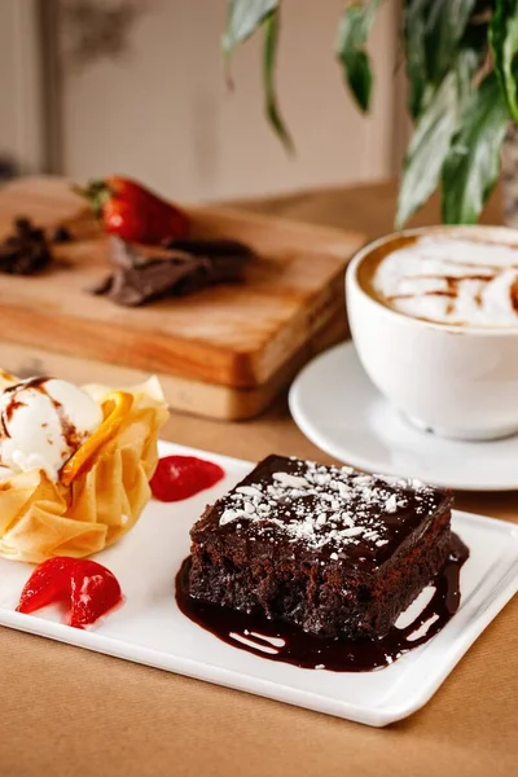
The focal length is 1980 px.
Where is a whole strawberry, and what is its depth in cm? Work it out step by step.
Location: (134, 211)
Edges: (74, 187), (187, 235)
Size in the image = sqrt((187 - 74)^2 + (235 - 187)^2) = 123 px
Real size ≈ 5.5 cm
Distance = focal length * real size / size in the image = 1980 * 5.5 / 123 = 88.5 cm
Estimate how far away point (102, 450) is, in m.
0.636
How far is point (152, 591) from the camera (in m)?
0.615
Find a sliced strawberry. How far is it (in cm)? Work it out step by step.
Location: (71, 588)
Edges: (23, 587), (121, 592)
Size in the image = sqrt((121 - 23)^2 + (592 - 587)^2) = 98 px
Real size ≈ 3.0 cm
Distance = focal length * real size / size in the image = 1980 * 3.0 / 98 = 60.6 cm
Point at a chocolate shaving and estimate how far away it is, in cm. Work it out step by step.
Location: (171, 270)
Edges: (91, 289), (253, 254)
Size in the image = sqrt((253 - 91)^2 + (289 - 254)^2) = 166 px
Real size ≈ 6.8 cm
Distance = focal length * real size / size in the image = 1980 * 6.8 / 166 = 81.1 cm
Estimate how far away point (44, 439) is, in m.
0.632
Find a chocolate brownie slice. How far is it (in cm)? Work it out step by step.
Location: (321, 547)
Edges: (192, 549), (448, 541)
Size in the image = sqrt((448 - 192)^2 + (549 - 541)^2) = 256 px
Real size ≈ 7.8 cm
Distance = focal length * real size / size in the image = 1980 * 7.8 / 256 = 60.3 cm
